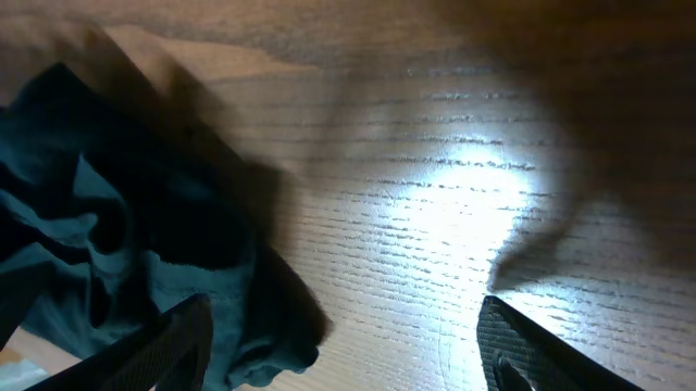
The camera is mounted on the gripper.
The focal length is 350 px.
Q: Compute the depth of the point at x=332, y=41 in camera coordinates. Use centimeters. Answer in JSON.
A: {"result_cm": 8.7}
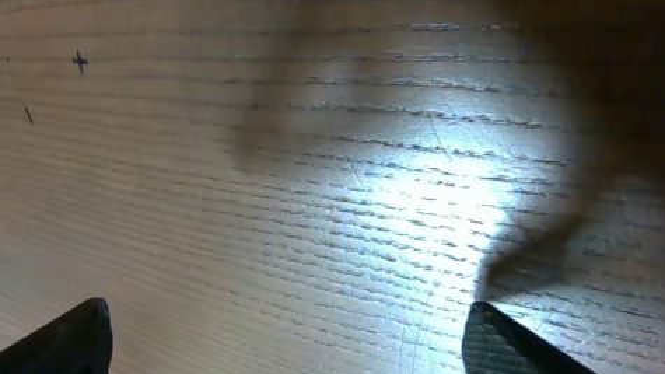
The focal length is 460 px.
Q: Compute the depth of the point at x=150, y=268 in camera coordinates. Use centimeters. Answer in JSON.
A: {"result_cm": 15.1}
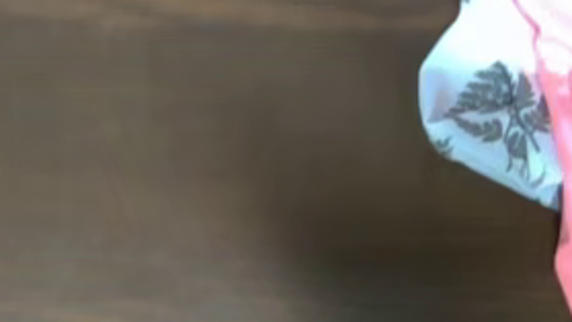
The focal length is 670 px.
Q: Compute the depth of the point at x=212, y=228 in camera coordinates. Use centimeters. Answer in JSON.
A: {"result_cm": 32.1}
